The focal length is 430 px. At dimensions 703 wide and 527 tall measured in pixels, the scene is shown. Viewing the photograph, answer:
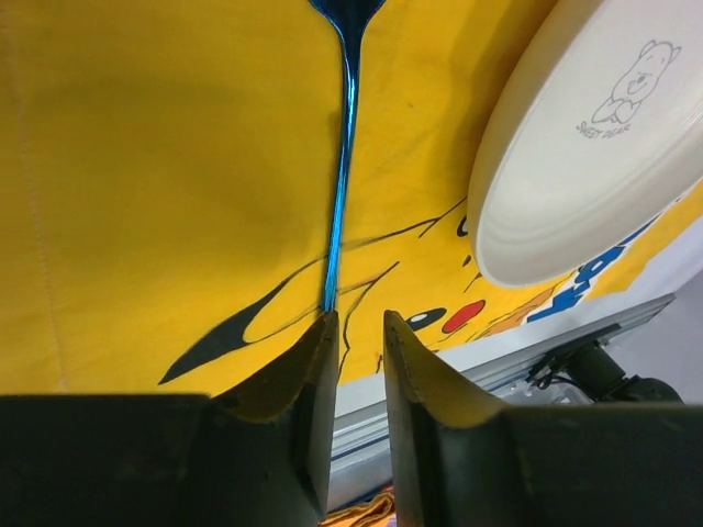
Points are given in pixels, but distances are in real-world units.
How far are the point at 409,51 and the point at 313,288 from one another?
3.86 inches

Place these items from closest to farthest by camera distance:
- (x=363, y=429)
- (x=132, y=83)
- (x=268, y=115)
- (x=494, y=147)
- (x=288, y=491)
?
(x=288, y=491) → (x=132, y=83) → (x=268, y=115) → (x=494, y=147) → (x=363, y=429)

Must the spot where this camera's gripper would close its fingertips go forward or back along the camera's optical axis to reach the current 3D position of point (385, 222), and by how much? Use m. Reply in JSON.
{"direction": "forward", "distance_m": 0.018}

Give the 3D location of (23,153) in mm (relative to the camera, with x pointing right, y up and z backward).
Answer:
(-70, 23, -90)

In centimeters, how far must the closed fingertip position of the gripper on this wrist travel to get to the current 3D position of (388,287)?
6.1

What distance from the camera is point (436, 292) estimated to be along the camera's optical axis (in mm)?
239

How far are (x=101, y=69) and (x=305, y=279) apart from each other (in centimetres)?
10.2

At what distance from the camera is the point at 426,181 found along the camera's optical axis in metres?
0.16

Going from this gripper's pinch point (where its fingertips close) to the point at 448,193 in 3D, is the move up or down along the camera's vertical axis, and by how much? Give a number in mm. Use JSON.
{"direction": "up", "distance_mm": 48}

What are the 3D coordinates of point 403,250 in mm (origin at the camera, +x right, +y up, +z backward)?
(20, 6, -189)

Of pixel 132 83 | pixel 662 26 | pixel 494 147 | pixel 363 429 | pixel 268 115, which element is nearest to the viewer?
pixel 132 83

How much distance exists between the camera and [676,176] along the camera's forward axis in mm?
244

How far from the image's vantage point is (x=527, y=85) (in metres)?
0.12

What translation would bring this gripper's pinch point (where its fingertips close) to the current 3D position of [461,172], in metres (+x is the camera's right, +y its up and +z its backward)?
(0.040, 0.055, -0.018)

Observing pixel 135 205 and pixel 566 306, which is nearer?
pixel 135 205

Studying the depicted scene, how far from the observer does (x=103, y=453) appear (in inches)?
1.22

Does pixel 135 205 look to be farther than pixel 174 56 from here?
Yes

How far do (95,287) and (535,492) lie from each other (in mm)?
131

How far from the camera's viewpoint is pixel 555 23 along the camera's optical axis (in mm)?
114

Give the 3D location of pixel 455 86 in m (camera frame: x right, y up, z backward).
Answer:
(0.031, 0.056, -0.133)

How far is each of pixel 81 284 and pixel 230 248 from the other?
4.3 cm

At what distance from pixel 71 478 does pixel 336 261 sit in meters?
0.14

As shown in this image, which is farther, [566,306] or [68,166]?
[566,306]

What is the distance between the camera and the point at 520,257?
22.5 cm

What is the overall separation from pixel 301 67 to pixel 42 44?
0.05 metres

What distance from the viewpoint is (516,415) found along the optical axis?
0.106ft

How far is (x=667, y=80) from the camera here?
7.53 inches
